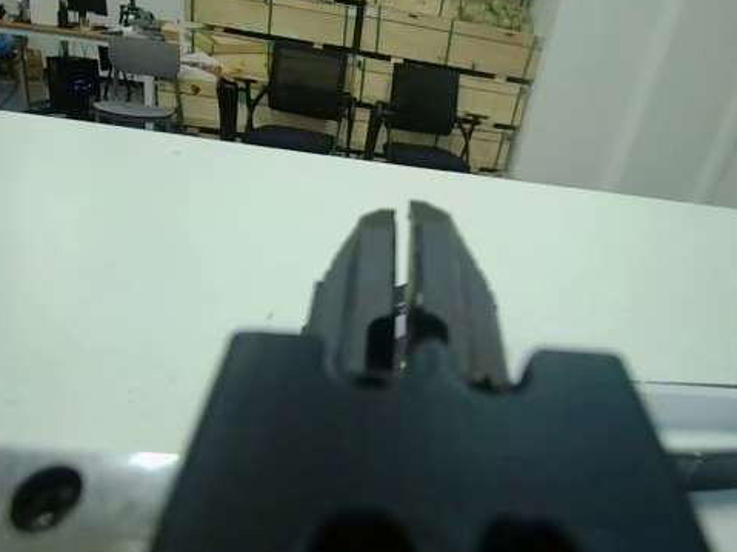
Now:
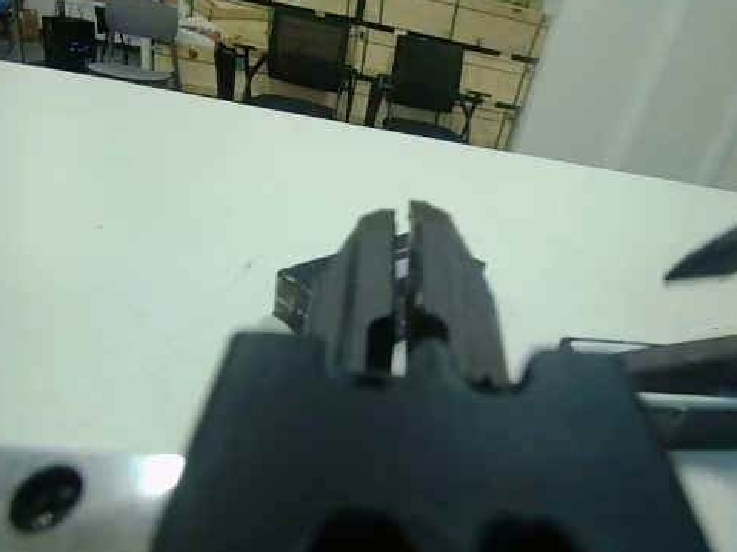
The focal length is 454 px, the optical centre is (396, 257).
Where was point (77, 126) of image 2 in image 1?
[84, 175]
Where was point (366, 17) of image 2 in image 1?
[363, 47]
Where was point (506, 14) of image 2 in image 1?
[499, 38]
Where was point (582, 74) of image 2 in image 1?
[576, 93]
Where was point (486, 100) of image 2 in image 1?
[484, 122]
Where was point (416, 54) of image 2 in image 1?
[413, 80]
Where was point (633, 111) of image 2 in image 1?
[629, 127]
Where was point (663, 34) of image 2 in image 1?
[655, 52]
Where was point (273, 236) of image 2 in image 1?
[277, 280]
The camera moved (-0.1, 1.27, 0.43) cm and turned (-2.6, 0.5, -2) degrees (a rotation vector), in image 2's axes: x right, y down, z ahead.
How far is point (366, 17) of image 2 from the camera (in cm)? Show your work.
In image 1: (363, 47)
Lens distortion: small
Corrected for the turn = (363, 47) rotated by (2.6, -0.5, 2) degrees = (366, 20)
Parallax in y = 20 - 17 = 3 px, too small to triangulate
Estimated depth ~ 307.4 cm
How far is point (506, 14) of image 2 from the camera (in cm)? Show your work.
In image 1: (499, 38)
Lens distortion: small
Corrected for the turn = (499, 38) rotated by (2.6, -0.5, 2) degrees = (505, 16)
Parallax in y = 16 - 14 = 2 px, too small to triangulate
Estimated depth ~ 298.1 cm
